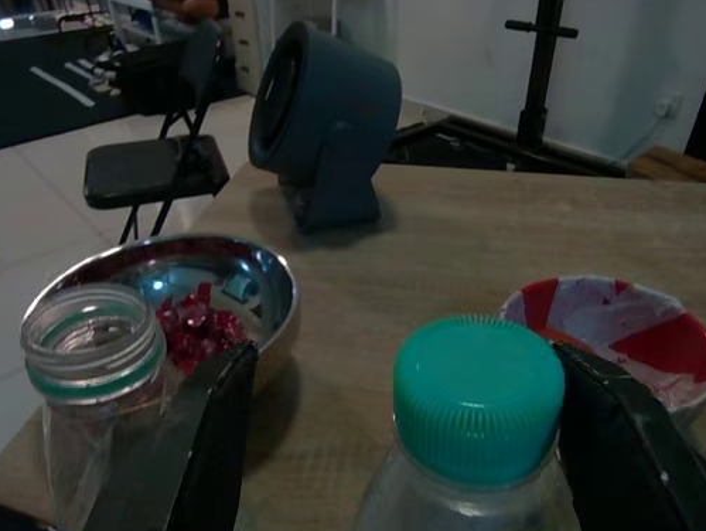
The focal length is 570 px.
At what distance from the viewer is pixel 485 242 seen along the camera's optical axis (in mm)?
538

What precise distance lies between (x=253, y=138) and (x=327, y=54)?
0.398ft

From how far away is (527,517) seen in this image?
8.8cm

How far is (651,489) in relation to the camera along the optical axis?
2.75 inches

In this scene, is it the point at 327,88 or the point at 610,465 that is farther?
the point at 327,88

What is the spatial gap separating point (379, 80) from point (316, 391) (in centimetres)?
29.2

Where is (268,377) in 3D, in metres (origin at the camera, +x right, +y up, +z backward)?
(-0.053, -0.070, -0.351)

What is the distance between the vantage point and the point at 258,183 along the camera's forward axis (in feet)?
2.144

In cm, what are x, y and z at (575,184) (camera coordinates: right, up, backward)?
(25.2, 9.1, -63.9)

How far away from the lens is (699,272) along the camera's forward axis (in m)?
0.491

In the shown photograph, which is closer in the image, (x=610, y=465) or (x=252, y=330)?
(x=610, y=465)

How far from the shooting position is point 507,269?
0.500 meters

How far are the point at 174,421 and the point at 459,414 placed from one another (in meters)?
0.041

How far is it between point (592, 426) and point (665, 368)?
30.8 cm

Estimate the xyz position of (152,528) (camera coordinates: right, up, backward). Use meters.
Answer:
(-0.022, -0.029, -0.061)

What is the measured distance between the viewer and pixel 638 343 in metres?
0.366

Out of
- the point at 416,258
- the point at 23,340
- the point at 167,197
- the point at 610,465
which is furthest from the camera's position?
the point at 167,197

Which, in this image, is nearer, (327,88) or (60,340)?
(60,340)

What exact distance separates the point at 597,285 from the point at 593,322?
25 millimetres

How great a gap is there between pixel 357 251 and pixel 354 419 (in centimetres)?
20.4

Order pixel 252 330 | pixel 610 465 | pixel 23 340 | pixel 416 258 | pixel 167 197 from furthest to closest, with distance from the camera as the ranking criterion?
pixel 167 197, pixel 416 258, pixel 252 330, pixel 23 340, pixel 610 465

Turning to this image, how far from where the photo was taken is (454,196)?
619mm

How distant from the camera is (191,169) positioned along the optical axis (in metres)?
1.366
